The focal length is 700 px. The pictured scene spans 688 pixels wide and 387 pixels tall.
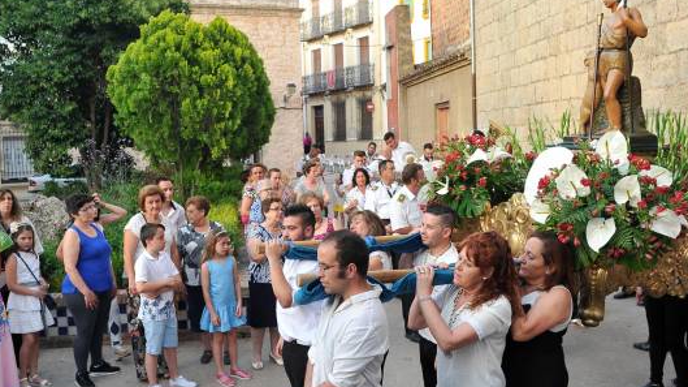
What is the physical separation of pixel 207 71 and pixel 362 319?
8831 millimetres

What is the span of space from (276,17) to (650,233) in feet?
78.4

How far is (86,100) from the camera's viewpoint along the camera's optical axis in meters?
15.3

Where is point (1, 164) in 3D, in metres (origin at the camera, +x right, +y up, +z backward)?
(-12.93, 1.08, -25.72)

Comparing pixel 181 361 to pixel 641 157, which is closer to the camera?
pixel 641 157

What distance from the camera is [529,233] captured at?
12.0ft

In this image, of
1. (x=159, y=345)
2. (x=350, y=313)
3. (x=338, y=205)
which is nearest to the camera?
(x=350, y=313)

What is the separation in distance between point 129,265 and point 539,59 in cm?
846

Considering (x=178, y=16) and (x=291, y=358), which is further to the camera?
(x=178, y=16)

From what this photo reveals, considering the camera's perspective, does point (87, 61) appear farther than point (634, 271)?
Yes

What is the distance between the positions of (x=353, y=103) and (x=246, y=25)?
13546 millimetres

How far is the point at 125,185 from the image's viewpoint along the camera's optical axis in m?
12.4

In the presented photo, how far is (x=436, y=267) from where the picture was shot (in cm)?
327

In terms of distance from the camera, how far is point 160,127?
11091mm

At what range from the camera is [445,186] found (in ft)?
14.5

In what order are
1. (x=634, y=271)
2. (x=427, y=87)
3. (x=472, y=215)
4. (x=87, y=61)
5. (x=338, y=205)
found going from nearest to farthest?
(x=634, y=271) < (x=472, y=215) < (x=338, y=205) < (x=87, y=61) < (x=427, y=87)

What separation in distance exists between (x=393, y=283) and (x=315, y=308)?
2.22 ft

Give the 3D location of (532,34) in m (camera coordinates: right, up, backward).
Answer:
(3.21, 2.71, -12.18)

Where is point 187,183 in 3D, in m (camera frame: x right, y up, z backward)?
(-2.60, 0.17, -11.50)

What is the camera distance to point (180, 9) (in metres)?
16.0

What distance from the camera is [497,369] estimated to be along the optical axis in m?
3.12

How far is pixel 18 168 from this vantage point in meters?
26.3

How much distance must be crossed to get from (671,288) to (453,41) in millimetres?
15181
